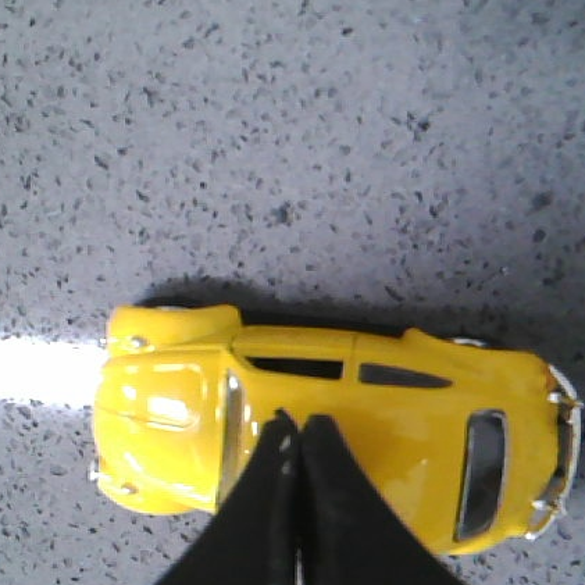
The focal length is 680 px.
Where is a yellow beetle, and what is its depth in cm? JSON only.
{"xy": [463, 431], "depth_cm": 13.3}
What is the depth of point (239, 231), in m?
0.166
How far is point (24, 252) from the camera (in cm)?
17.2
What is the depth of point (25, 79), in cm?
16.8
